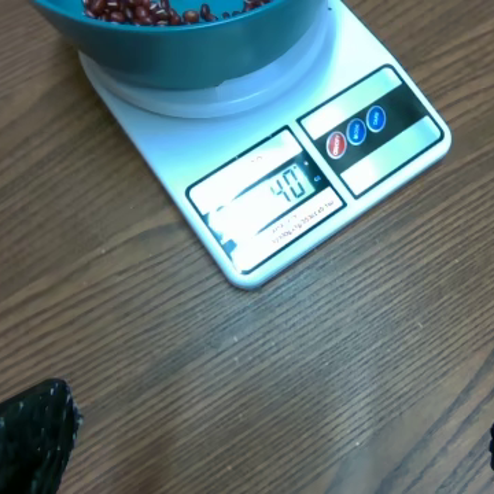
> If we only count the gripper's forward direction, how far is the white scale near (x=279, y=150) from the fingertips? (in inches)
Around 6.7 in.
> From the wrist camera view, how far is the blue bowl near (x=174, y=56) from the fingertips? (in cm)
Around 15.1 cm.
